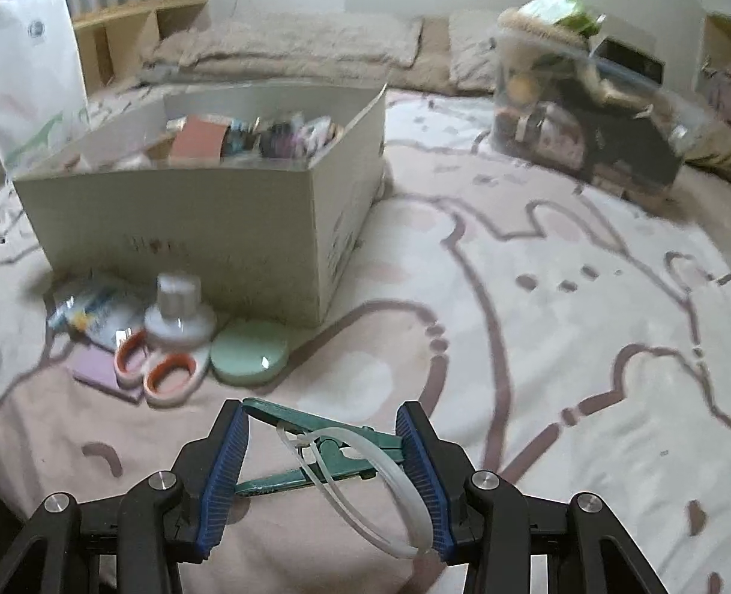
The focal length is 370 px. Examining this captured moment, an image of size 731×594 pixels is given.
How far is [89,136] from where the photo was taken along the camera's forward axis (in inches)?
11.70

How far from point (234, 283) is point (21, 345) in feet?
0.667

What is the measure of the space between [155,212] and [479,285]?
9.70 inches

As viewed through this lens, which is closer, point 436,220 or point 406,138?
point 436,220

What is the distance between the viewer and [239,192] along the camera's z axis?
0.619ft

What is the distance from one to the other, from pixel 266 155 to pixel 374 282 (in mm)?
136

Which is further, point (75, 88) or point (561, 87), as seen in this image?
point (75, 88)

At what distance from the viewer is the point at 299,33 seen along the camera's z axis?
835 mm

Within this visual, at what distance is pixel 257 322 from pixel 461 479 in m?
0.191

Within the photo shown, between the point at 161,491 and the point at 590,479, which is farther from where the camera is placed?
the point at 590,479

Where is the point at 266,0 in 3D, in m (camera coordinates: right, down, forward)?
(-0.332, -1.145, 1.044)

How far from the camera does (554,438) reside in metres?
0.185

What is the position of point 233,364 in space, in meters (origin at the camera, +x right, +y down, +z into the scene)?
(-0.077, 0.040, 0.205)

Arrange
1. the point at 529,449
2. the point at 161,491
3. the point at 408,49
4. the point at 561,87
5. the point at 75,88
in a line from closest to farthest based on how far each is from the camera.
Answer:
the point at 161,491, the point at 529,449, the point at 561,87, the point at 75,88, the point at 408,49

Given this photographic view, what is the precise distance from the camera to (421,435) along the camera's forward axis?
0.093m

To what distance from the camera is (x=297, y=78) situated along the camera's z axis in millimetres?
841

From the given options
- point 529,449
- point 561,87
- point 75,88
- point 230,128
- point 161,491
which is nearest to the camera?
point 161,491

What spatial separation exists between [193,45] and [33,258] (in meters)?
0.887

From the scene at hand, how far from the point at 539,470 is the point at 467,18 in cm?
121.0

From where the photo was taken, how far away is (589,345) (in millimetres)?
245

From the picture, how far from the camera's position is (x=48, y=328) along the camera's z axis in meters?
0.222

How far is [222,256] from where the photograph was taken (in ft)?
0.730

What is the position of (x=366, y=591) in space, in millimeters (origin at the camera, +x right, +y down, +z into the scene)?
(5, 128, 125)
